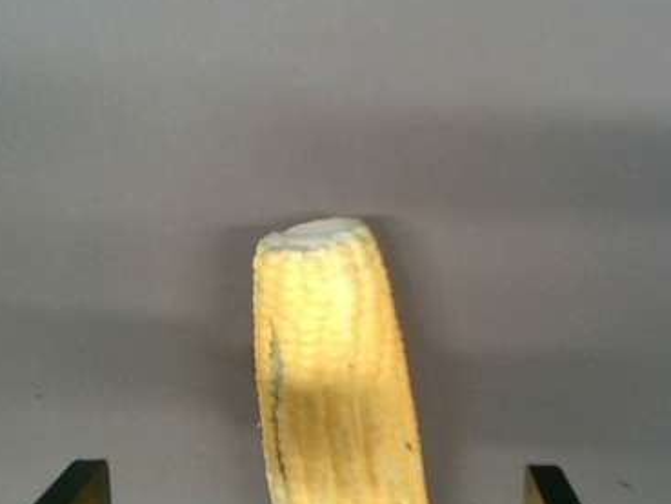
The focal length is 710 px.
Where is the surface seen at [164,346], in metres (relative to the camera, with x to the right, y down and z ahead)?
(-0.058, 0.032, 0.246)

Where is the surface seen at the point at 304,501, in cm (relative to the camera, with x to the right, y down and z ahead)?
(-0.9, 7.4, 21.4)

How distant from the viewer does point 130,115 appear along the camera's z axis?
0.222 m

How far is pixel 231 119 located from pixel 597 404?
6.21 inches

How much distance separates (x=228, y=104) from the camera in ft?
0.718

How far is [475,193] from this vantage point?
0.223 meters

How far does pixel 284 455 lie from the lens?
0.212 m

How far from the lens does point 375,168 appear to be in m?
0.222

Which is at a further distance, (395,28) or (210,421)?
(210,421)

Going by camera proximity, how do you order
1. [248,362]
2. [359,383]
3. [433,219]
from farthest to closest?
[248,362], [433,219], [359,383]

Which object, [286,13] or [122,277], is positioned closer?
[286,13]

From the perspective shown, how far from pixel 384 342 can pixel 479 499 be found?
0.299ft

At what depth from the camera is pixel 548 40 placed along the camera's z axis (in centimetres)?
20.6

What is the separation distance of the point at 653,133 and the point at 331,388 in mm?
126

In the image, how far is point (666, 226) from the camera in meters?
0.222

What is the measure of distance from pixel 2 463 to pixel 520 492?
190mm

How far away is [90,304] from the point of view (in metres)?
0.243

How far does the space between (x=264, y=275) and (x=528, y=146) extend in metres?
0.091

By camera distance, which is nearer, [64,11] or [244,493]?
[64,11]

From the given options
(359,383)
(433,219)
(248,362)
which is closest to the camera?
(359,383)

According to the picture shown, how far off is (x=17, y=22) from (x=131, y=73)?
0.122 ft

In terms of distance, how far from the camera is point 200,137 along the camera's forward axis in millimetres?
222

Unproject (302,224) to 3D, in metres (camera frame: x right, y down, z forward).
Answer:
(-0.010, -0.009, 0.230)
